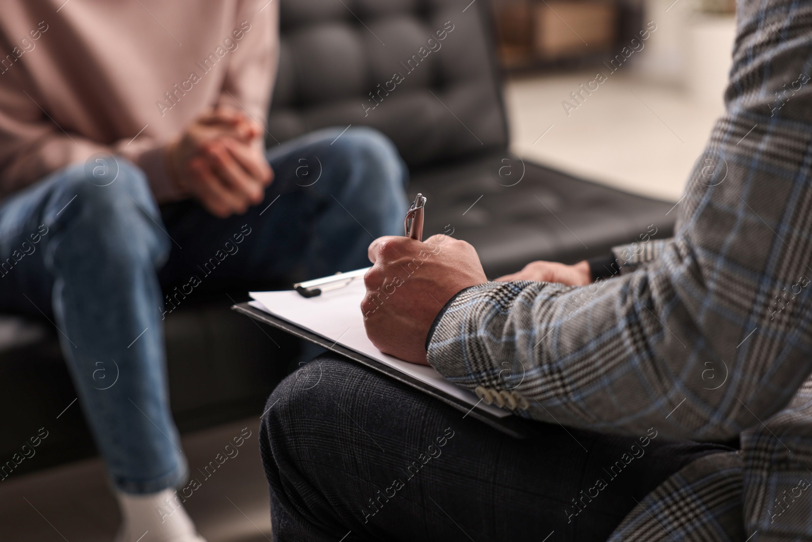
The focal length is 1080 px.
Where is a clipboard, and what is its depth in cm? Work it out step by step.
Position in the image: (392, 373)
Endpoints: (234, 305), (529, 434)
Size in the image = √((529 − 234)² + (434 − 305)²) = 322 px
True size ≈ 25.7 cm
Depth = focal length × true size / size in the image = 1080 × 25.7 / 322 = 86.2 cm
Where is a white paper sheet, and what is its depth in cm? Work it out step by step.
Position in the image: (351, 331)
Endpoints: (249, 292), (507, 414)
Size in the image = √((507 − 249)² + (414 − 292)²) = 285 px
True size ≈ 24.6 cm
Depth = focal length × true size / size in the image = 1080 × 24.6 / 285 = 93.2 cm
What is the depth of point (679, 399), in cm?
75.4
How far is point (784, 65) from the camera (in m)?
0.707
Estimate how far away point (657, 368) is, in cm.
75.4
